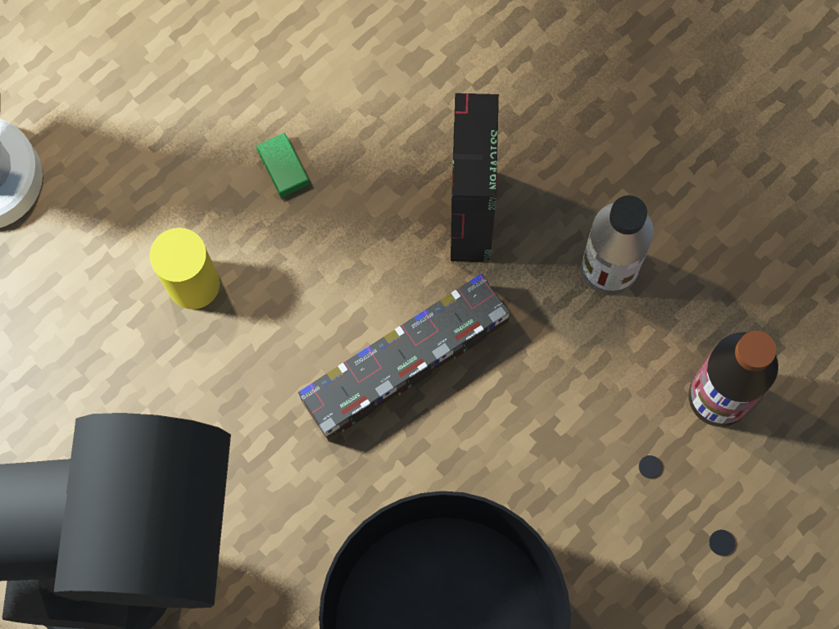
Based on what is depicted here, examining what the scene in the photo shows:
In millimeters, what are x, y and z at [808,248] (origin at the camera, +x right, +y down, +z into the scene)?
(358, -61, 1425)

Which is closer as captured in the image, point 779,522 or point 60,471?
point 60,471

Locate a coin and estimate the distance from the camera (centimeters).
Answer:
(650, 466), 137.1 centimeters

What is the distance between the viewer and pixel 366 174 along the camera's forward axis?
4.759 feet

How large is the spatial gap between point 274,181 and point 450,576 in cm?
39.6

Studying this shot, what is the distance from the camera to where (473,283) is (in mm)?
1380

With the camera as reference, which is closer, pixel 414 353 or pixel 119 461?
pixel 119 461

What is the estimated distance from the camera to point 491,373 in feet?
4.585

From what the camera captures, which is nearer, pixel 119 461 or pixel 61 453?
pixel 119 461

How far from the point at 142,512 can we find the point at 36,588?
0.322 meters

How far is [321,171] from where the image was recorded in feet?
4.764

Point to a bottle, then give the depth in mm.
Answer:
[617,246], 1301 mm

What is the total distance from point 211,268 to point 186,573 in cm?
50.6

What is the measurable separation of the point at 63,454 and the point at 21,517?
45.0cm

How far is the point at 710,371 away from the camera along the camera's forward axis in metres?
1.276

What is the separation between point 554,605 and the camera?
1314 mm

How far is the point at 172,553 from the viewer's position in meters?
0.904

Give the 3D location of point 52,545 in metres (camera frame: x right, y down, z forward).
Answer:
(-0.221, 0.139, 0.934)

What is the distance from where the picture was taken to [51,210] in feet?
4.742
